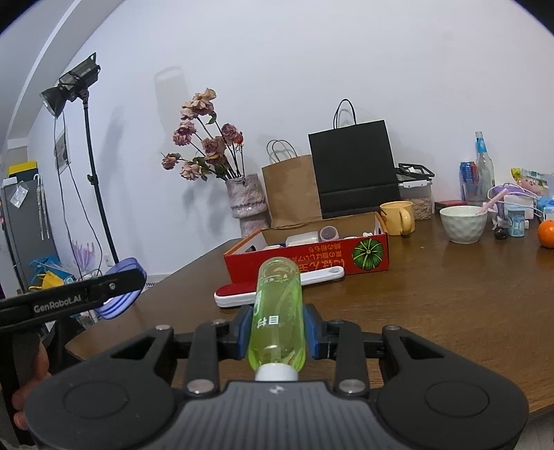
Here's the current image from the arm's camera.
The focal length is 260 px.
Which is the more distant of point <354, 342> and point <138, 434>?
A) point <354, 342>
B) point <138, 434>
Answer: A)
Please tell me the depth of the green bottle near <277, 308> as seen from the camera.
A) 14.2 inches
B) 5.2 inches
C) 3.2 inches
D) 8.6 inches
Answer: B)
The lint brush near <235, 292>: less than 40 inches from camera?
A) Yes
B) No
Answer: A)
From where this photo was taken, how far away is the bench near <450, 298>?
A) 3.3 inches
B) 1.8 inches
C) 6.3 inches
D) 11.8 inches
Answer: D)
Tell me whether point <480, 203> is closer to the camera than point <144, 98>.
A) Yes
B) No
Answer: A)
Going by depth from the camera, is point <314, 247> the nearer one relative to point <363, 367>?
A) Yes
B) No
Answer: B)
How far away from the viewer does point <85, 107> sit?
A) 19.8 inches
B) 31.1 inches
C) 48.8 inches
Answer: B)
